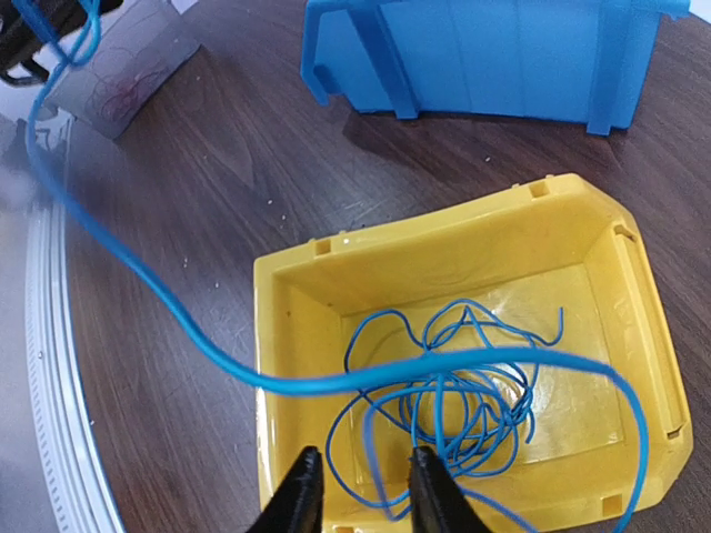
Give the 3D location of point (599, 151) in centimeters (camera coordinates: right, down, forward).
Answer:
(15.4, -7.3, 20.3)

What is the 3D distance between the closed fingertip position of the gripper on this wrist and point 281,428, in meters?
0.053

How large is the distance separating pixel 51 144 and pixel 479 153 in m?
0.795

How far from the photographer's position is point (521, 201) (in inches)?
5.09

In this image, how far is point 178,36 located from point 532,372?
22.70 inches

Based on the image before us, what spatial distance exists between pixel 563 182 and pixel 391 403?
0.440 feet

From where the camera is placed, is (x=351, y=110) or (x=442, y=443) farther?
(x=351, y=110)

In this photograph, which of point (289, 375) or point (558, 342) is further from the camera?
point (558, 342)

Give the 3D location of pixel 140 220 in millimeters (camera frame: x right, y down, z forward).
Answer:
(-229, -45, 345)

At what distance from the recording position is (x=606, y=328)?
6.31 inches

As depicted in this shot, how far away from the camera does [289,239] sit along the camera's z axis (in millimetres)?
262

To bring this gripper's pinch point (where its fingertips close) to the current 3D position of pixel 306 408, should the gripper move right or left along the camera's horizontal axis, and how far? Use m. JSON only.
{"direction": "left", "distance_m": 0.025}

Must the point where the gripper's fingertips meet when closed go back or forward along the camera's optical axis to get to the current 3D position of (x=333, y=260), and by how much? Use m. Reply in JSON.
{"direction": "forward", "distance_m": 0.060}

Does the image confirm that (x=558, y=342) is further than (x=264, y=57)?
No

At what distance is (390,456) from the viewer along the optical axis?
0.179m

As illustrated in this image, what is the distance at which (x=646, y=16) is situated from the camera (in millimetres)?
115

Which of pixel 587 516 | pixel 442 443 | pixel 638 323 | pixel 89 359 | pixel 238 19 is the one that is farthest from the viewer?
pixel 238 19

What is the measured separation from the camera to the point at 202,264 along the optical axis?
284mm

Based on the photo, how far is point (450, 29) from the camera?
0.178 metres

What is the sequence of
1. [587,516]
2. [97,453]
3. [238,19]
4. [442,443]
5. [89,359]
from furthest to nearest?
[238,19], [89,359], [97,453], [442,443], [587,516]

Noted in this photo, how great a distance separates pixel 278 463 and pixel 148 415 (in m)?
0.191

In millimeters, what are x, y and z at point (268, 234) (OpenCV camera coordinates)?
(-68, -21, 270)

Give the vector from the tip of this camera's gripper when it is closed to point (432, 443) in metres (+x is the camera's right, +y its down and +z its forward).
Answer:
(0.034, 0.036, 0.080)

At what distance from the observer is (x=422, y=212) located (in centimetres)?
23.2

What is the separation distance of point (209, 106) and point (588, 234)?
39.5 cm

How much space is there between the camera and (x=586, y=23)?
140 millimetres

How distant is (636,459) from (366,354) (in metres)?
0.147
